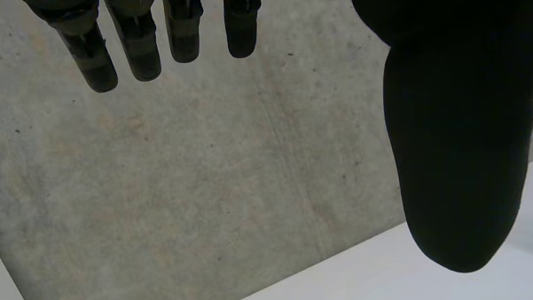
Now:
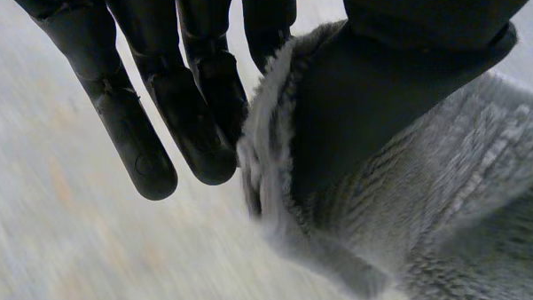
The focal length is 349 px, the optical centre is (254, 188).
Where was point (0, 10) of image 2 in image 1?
out of view
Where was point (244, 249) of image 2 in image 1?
[228, 123]
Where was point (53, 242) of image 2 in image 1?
[39, 102]
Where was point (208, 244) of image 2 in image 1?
[194, 115]
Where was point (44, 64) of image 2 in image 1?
out of view
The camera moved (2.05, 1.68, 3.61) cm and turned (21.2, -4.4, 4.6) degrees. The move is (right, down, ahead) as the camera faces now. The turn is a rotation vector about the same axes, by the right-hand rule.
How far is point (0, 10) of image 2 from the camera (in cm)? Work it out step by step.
In image 1: out of view, so can't triangulate
Depth ≈ 70.7 cm
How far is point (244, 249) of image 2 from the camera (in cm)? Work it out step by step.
In image 1: (228, 123)
Lens distortion: small
Corrected for the turn = (228, 123) rotated by (-21.2, 4.4, -4.6) degrees = (255, 255)
Disparity in x = 255 - 244 = 11 px
Pixels from centre = 255 - 254 = 1 px
Depth = (focal length * move right - pixels from centre * move ahead) / disparity = (349 * 2.05 - 1 * 3.61) / 11 = (715.45 - 3.61) / 11 = 711.84 / 11 = 64.7 cm
